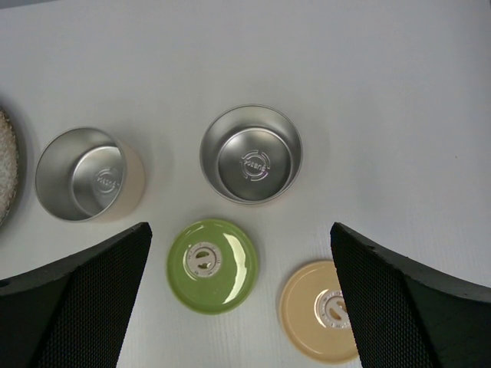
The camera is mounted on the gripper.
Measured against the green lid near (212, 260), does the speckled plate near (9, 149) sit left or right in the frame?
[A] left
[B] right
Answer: A
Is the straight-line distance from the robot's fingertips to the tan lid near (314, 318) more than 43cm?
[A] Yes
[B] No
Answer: B
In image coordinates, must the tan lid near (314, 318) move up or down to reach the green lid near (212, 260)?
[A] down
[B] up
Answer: B
